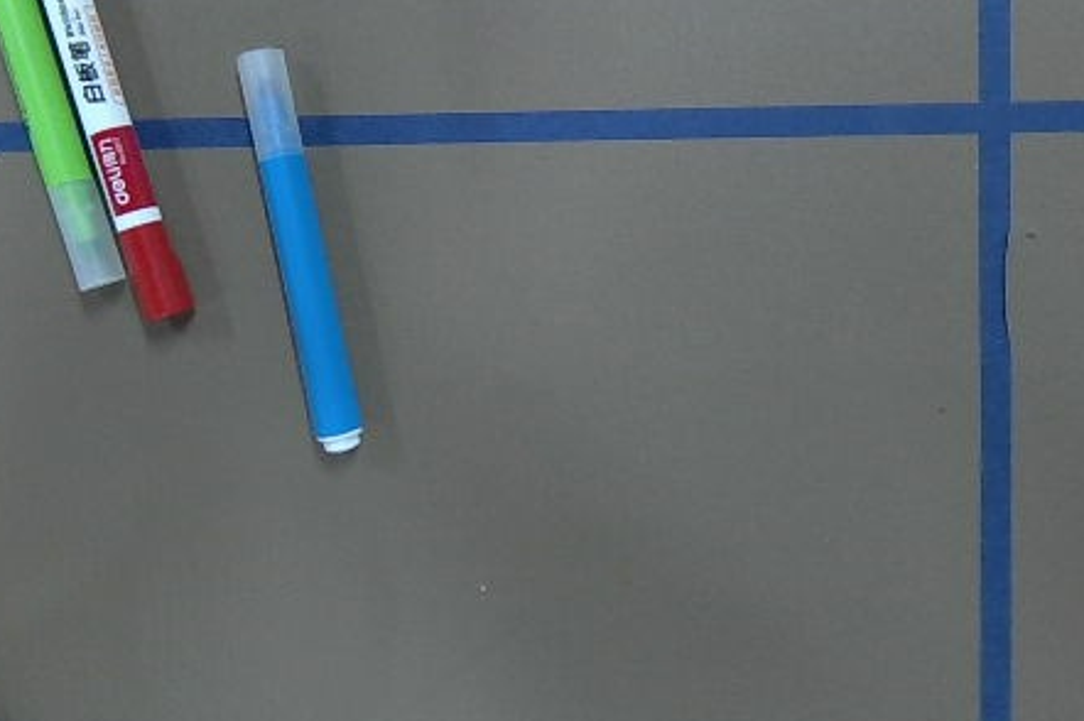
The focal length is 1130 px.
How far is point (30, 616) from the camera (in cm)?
38.4
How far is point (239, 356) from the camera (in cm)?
38.0
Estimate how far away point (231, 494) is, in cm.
38.1
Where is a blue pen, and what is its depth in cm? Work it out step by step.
Pixel: (266, 87)
Opposite edges: (256, 49), (343, 449)
Span in the image = sqrt((343 - 256)**2 + (449 - 49)**2) = 409 px
True span ~ 13.3 cm
Distance from the camera = focal length * true span / span in the image = 1130 * 13.3 / 409 = 36.7 cm
